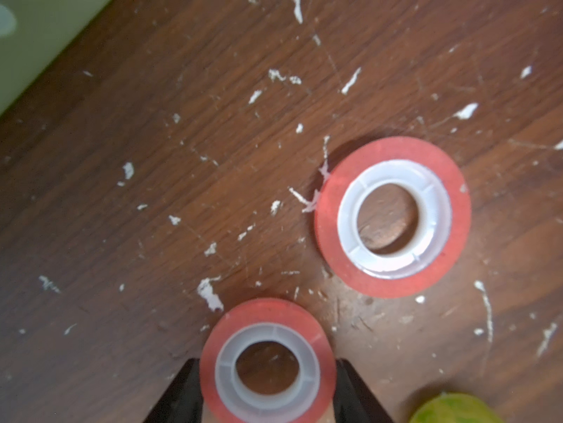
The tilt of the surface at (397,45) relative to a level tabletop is 0 deg.
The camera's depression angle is 85 deg.
